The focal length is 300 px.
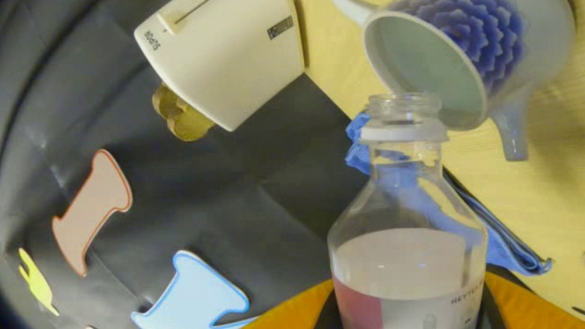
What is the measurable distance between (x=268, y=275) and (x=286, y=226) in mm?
110

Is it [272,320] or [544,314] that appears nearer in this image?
[544,314]

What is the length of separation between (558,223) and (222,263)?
0.522 m

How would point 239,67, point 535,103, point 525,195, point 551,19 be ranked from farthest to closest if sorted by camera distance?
point 239,67 → point 525,195 → point 535,103 → point 551,19

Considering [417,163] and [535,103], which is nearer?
[417,163]

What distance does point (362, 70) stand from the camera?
1.065 feet

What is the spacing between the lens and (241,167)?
0.525m

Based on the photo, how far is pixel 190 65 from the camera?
0.284m

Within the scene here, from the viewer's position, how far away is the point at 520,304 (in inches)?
3.01

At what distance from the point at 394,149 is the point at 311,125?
1.444 ft

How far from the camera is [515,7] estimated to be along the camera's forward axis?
64 mm

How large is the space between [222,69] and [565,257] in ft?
1.666

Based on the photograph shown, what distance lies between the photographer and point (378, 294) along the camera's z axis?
8.5 centimetres

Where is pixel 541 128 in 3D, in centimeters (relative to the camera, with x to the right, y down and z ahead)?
(16.3, -2.7, 14.4)

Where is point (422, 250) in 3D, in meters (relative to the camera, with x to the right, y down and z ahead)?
(0.038, 0.031, 0.082)

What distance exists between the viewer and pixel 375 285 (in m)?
0.086

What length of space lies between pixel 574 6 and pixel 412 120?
9.6 centimetres

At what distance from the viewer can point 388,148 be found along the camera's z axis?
9.3 cm

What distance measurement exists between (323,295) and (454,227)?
7.0 cm

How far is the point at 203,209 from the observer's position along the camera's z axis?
1.717ft

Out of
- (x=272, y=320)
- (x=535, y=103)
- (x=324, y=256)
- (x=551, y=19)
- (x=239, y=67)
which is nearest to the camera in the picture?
(x=551, y=19)

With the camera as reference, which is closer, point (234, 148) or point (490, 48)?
point (490, 48)

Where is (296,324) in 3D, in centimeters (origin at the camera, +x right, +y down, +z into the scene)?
(-0.4, 6.8, 9.8)
